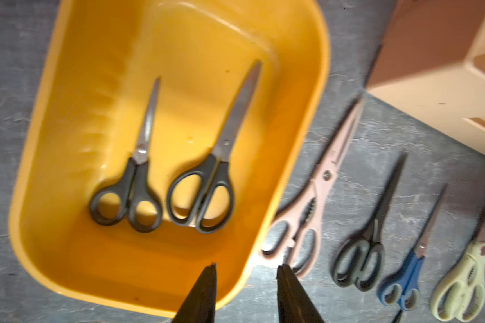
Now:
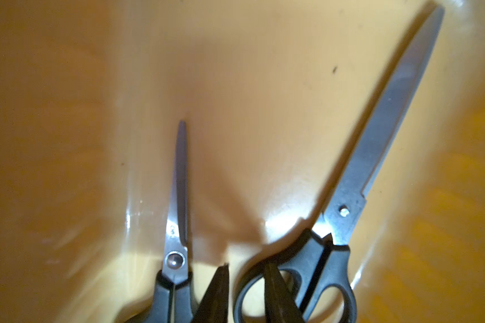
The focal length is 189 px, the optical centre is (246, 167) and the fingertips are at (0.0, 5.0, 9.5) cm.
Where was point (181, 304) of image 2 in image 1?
[140, 176]
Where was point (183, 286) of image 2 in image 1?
[144, 164]
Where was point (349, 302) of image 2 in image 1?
[229, 196]
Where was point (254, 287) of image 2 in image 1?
[180, 184]
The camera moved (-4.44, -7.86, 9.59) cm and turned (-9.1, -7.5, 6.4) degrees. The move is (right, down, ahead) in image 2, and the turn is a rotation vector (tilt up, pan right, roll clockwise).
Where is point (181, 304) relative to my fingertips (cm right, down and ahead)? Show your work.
Same point in image 1: (140, 176)
Lens distortion: small
Without the rotation = (140, 176) rotated by (9.1, 7.5, -6.4) degrees = (170, 156)
Shift in y = 156 - 304 = -148 px
Pixels from centre = 156 - 167 = -11 px
Depth = (focal length · move down - pixels from centre · move ahead) / shift = (189 · (-7.86) - (-11) · 9.59) / (-148) = (-1485.54 - (-105.49)) / (-148) = -1380.05 / (-148) = 9.3 cm
Right of the camera ≈ -3.2 cm
Down from the camera ≈ 6.3 cm
Offset = (right, down, depth) - fingertips = (-3.2, 6.3, 9.3) - (0.0, 5.0, 9.5) = (-3.2, 1.3, -0.2) cm
Between the fingers? maybe
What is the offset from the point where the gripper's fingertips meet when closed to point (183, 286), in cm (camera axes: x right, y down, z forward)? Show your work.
Same point in image 1: (144, 164)
Lens distortion: small
Without the rotation = (144, 164) rotated by (9.1, 7.5, -6.4) degrees = (172, 144)
Shift in y = 144 - 286 = -142 px
Pixels from centre = 144 - 167 = -23 px
Depth = (focal length · move down - pixels from centre · move ahead) / shift = (189 · (-7.86) - (-23) · 9.59) / (-142) = (-1485.54 - (-220.57)) / (-142) = -1264.97 / (-142) = 8.9 cm
Right of the camera ≈ -3.0 cm
Down from the camera ≈ 5.3 cm
Offset = (right, down, depth) - fingertips = (-3.0, 5.3, 8.9) - (0.0, 5.0, 9.5) = (-3.0, 0.3, -0.6) cm
Between the fingers? maybe
